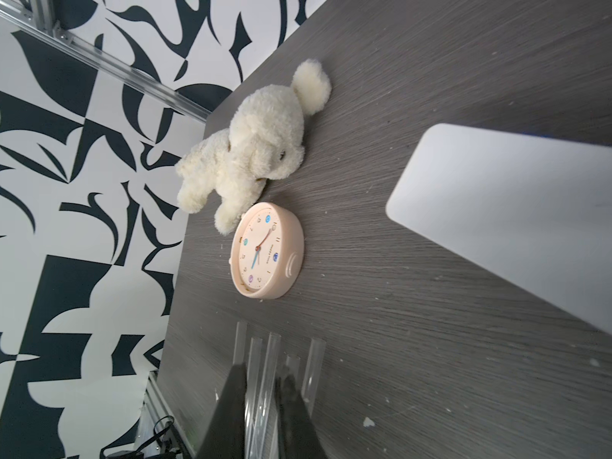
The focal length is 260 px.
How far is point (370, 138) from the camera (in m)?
0.28
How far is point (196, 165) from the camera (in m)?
0.40
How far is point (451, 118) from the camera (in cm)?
21.8
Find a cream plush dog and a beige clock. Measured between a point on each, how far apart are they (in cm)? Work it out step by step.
Cream plush dog: pixel (254, 152), depth ≈ 30.7 cm
Beige clock: pixel (267, 252), depth ≈ 33.3 cm
Offset in the image plane ≈ 11.5 cm
Depth offset = 33.3 - 30.7 = 2.6 cm
Distance = √(offset in the image plane² + depth offset²) = √(11.5² + 2.6²) = 11.8 cm
